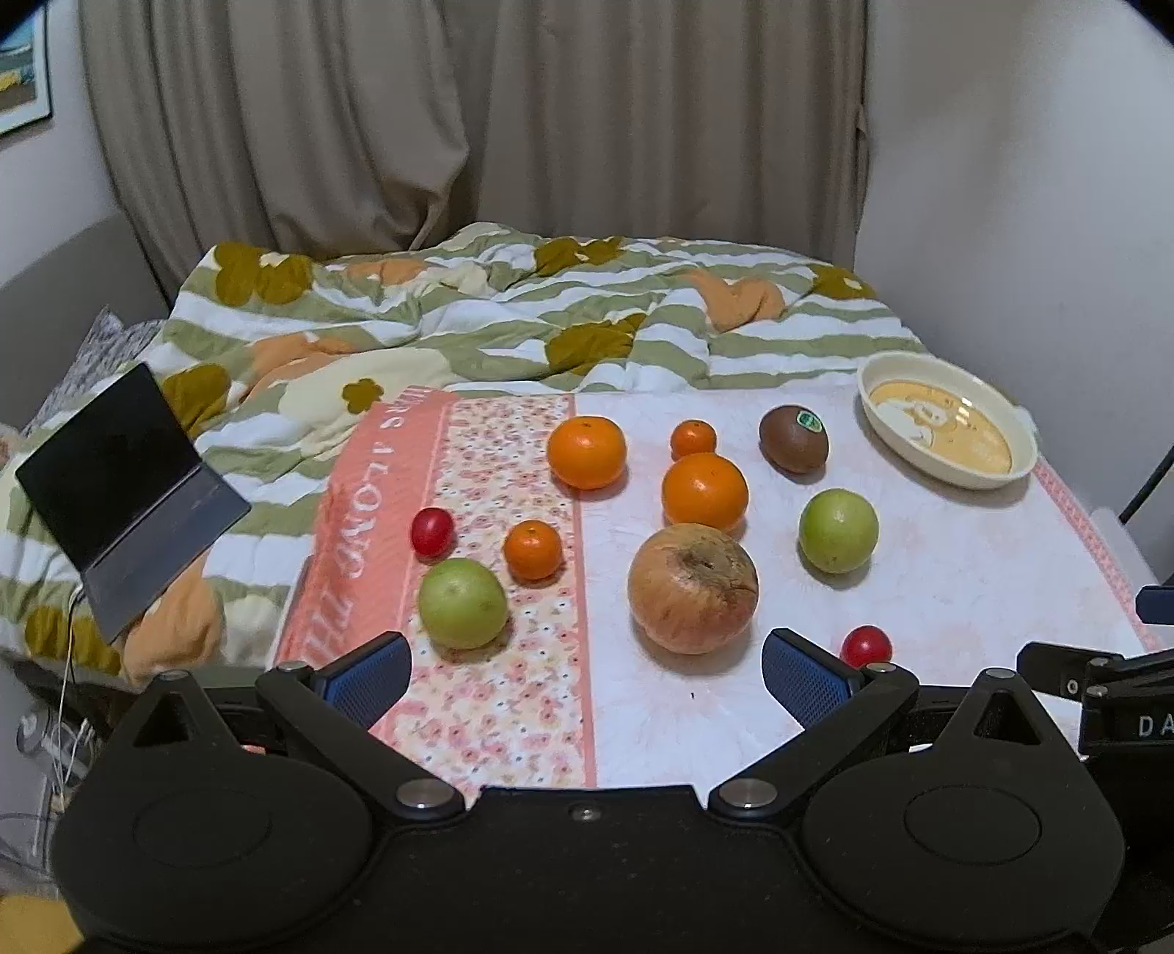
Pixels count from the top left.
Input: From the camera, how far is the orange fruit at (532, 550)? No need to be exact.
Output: 13 in
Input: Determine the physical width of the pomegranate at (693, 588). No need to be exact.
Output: 3 in
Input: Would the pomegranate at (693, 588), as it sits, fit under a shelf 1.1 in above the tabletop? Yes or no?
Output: No
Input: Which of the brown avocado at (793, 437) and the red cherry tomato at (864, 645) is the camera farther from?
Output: The brown avocado
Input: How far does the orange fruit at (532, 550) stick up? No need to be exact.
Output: 1 in
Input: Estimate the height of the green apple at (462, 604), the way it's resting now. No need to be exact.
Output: 2 in
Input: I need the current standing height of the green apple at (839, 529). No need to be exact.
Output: 2 in
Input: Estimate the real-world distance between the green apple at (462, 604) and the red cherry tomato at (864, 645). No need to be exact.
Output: 9 in
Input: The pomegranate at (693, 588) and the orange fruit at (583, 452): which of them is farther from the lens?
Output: The orange fruit
